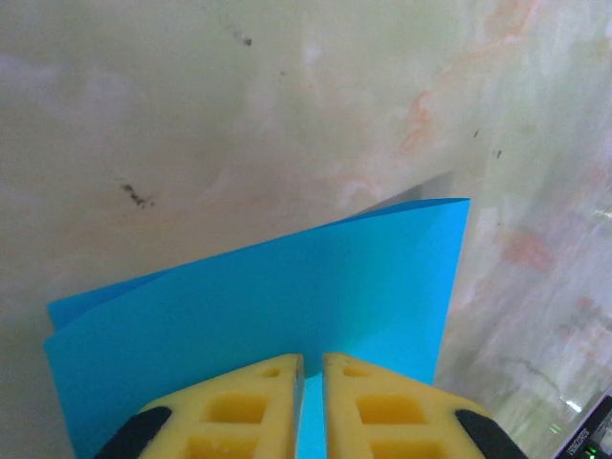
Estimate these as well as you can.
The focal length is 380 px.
point (366, 417) distance from lens	0.069 m
point (315, 368) distance from lens	0.094 m
point (101, 239) z-depth	0.057 m
sensor-to-point (583, 251) distance	0.204 m
depth reading for point (44, 414)	0.060 m
camera range to point (535, 384)	0.233 m
